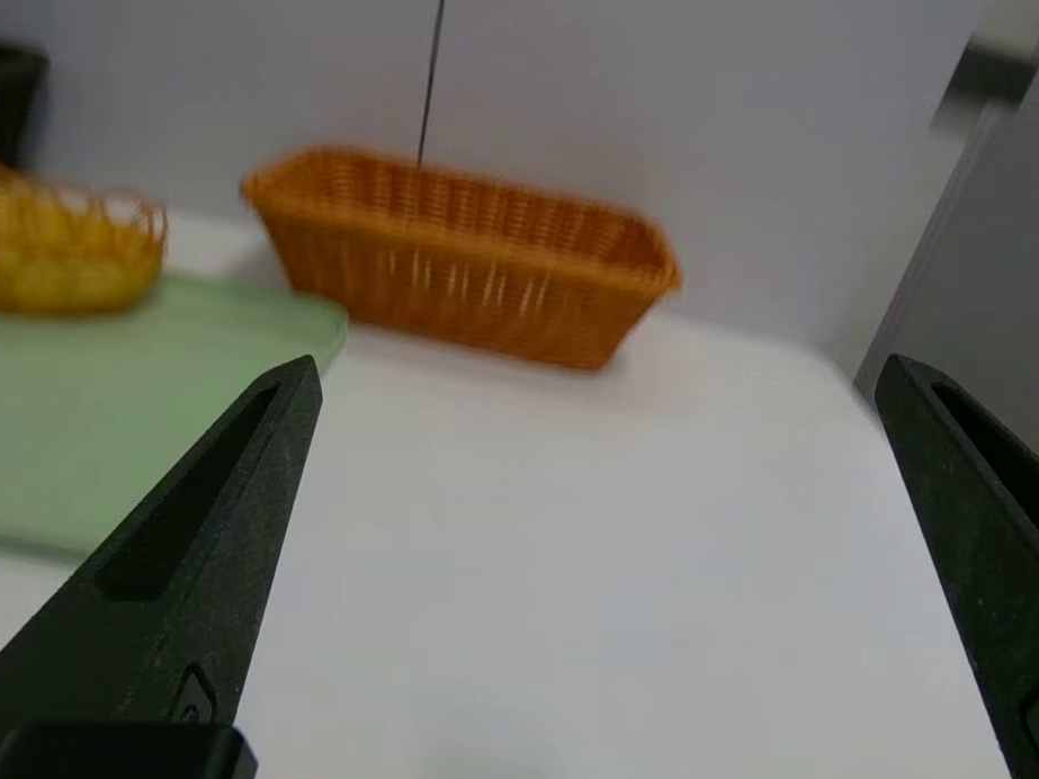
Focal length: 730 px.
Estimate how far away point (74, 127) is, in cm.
60.4
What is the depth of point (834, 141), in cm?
59.6
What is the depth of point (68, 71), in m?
0.583
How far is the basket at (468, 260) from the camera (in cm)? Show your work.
Actual span: about 24.9 cm
Edge pixels: (256, 211), (652, 302)
Apparent span = sqrt((652 - 256)^2 + (302 - 211)^2) = 406 px
Depth = focal length * actual span / apparent span = 730 * 24.9 / 406 = 44.8 cm
